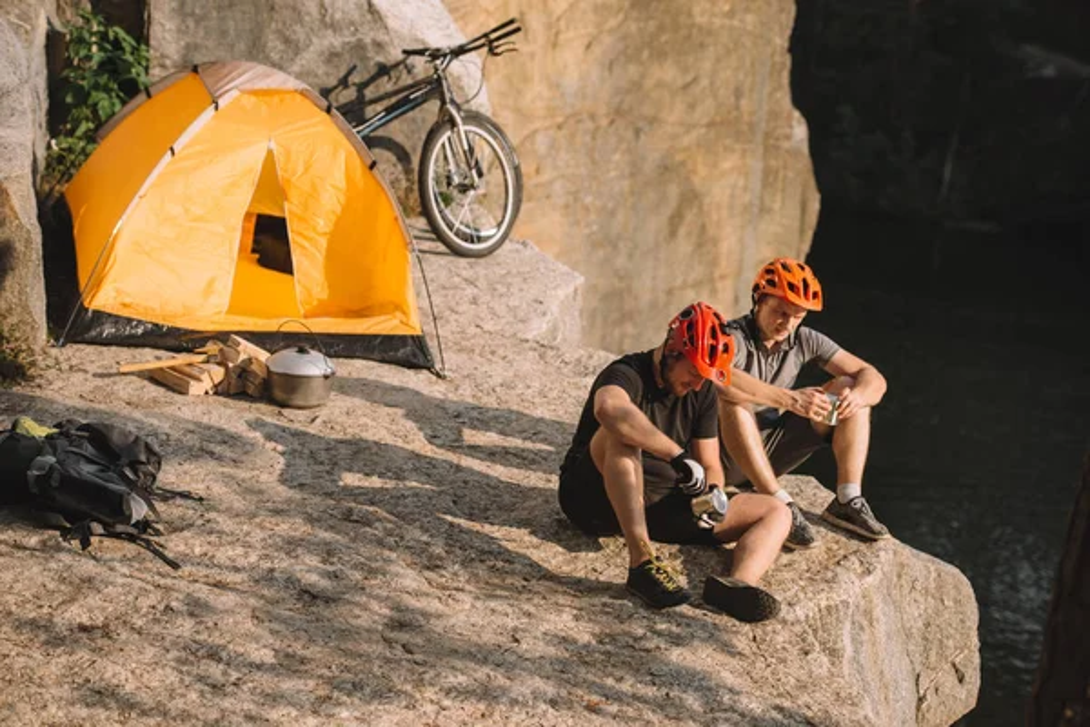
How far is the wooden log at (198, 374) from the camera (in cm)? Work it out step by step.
Endpoints: (171, 367), (220, 385)
Real size ≈ 29.5 cm
Size in pixels = √((220 - 171)² + (385 - 367)²) = 52 px
Focal length ≈ 1510 px
Depth = focal length · real size / size in pixels = 1510 · 29.5 / 52 = 856.6 cm
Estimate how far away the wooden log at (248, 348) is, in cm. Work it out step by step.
Endpoints: (227, 339), (267, 360)
Real size ≈ 25.9 cm
Size in pixels = √((267 - 227)² + (360 - 339)²) = 45 px
Depth = focal length · real size / size in pixels = 1510 · 25.9 / 45 = 869.1 cm
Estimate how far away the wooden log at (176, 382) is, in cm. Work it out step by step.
Endpoints: (152, 372), (209, 392)
Real size ≈ 33.8 cm
Size in pixels = √((209 - 152)² + (392 - 372)²) = 60 px
Depth = focal length · real size / size in pixels = 1510 · 33.8 / 60 = 850.6 cm
